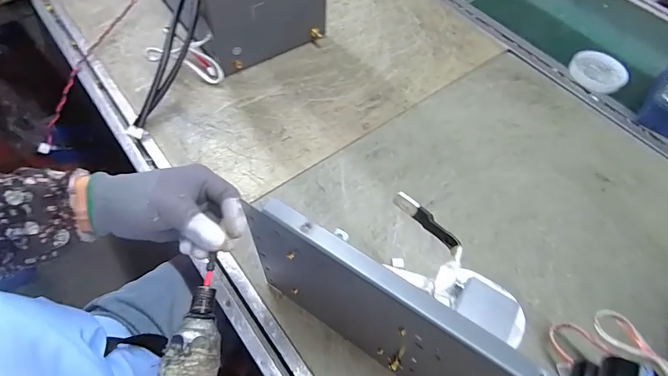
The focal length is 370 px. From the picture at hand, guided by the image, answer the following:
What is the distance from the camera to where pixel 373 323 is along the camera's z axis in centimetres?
37.6

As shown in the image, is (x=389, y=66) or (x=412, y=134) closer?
(x=412, y=134)

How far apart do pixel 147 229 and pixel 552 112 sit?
24.17 inches

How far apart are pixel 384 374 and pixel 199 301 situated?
0.693 feet

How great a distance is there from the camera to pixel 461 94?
24.43 inches

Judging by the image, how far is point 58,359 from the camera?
0.810 feet

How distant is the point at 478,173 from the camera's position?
21.05 inches

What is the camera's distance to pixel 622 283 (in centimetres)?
45.6

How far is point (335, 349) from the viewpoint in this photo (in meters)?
0.401

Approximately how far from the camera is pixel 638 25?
751mm

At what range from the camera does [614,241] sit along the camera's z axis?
487 millimetres

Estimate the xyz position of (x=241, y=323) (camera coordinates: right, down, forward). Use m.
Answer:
(-0.101, 0.149, 0.406)

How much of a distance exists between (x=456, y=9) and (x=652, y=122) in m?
0.395

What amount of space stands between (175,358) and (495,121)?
53.8cm

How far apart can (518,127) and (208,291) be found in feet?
1.696

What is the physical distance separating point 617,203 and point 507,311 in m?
0.358

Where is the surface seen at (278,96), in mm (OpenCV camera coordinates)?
(-88, -146, 591)

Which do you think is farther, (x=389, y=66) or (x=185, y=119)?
(x=389, y=66)

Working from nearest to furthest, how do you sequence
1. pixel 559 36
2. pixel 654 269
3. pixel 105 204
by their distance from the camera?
pixel 105 204, pixel 654 269, pixel 559 36

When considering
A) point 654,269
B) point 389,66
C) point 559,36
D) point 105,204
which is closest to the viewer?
point 105,204

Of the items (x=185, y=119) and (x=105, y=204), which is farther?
(x=185, y=119)

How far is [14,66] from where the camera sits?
1.129 meters

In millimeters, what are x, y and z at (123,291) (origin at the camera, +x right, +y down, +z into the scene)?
(-298, 146, 523)
